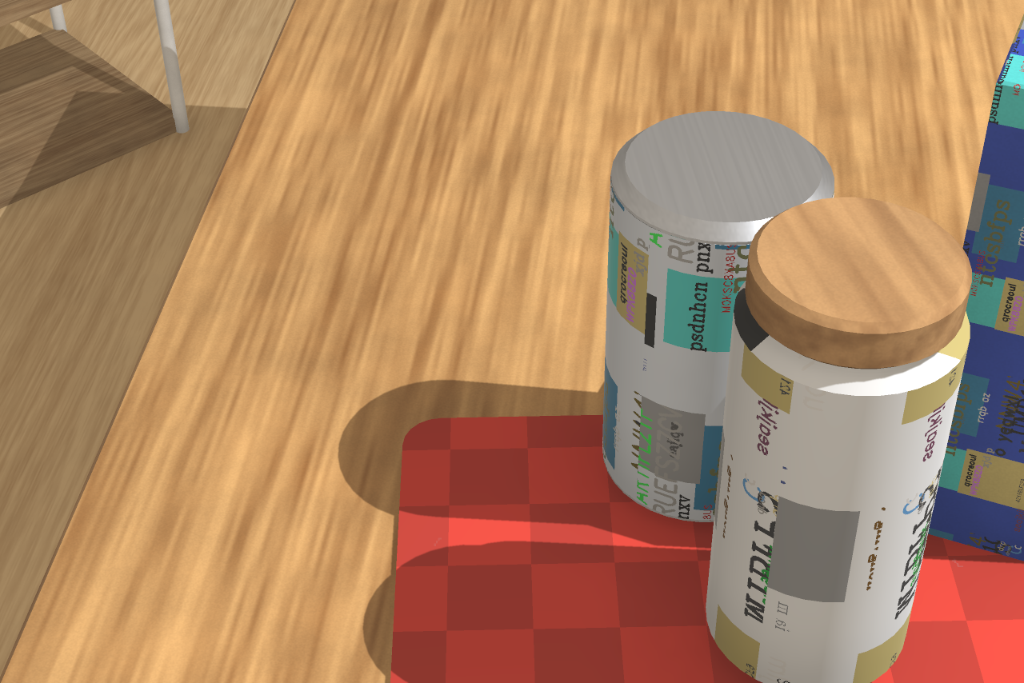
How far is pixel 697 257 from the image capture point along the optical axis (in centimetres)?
47.6

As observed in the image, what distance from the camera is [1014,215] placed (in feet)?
1.506

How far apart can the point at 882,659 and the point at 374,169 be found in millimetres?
326

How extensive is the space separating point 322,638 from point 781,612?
0.472 ft

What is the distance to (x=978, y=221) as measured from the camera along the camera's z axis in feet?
1.525

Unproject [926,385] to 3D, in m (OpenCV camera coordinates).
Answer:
(0.103, 0.011, 0.416)

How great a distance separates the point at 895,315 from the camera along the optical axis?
40.5cm

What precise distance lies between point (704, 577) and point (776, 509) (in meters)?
0.091

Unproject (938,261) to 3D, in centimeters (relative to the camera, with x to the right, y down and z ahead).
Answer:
(10.7, -2.0, 42.1)

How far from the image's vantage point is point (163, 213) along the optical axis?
6.011ft

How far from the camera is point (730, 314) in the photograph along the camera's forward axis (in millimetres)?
488

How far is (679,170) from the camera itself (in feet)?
1.612

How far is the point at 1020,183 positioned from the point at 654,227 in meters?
0.101

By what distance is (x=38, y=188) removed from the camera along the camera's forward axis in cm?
186.5

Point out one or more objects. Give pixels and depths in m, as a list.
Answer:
- can [686, 291]: 0.485 m

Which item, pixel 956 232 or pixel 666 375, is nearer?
pixel 666 375

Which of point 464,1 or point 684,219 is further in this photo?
point 464,1

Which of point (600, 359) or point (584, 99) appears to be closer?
point (600, 359)
